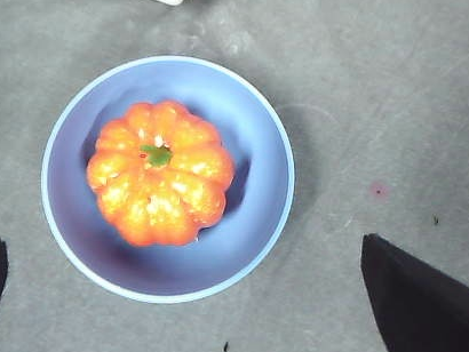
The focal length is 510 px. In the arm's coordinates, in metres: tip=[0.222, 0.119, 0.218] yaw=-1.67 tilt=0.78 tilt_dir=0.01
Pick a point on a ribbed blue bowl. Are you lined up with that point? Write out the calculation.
Ribbed blue bowl: at (263, 201)
Spot straight below the gripper: (215, 310)
Gap right in the picture ≈ 0.028 m
Gap up in the picture ≈ 0.057 m
Picture right, in the arm's axes = (cos(yaw), sin(yaw)) = (cos(-1.67), sin(-1.67)) = (-0.099, -0.995)
Picture up, in the arm's axes = (-sin(yaw), cos(yaw)) = (0.995, -0.099)
Move = gap right × picture right + gap up × picture up = 0.028 × (-0.099, -0.995) + 0.057 × (0.995, -0.099) = (0.054, -0.034) m
Target = tip + move = (0.222, 0.119) + (0.054, -0.034) = (0.276, 0.085) m
Distance to move = √(0.054² + (-0.034)²) = 0.064 m
Lined up (within 0.02 m)? 0.064 ≥ 0.02, so no
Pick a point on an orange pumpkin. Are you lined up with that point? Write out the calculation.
Orange pumpkin: at (158, 170)
Spot straight below the gripper: (215, 310)
Gap right in the picture ≈ -0.028 m
Gap up in the picture ≈ 0.066 m
Picture right, in the arm's axes = (cos(yaw), sin(yaw)) = (cos(-1.67), sin(-1.67)) = (-0.099, -0.995)
Picture up, in the arm's axes = (-sin(yaw), cos(yaw)) = (0.995, -0.099)
Move = gap right × picture right + gap up × picture up = -0.028 × (-0.099, -0.995) + 0.066 × (0.995, -0.099) = (0.068, 0.021) m
Target = tip + move = (0.222, 0.119) + (0.068, 0.021) = (0.290, 0.140) m
Distance to move = √(0.068² + 0.021²) = 0.071 m
Lined up (within 0.02 m)? 0.071 ≥ 0.02, so no
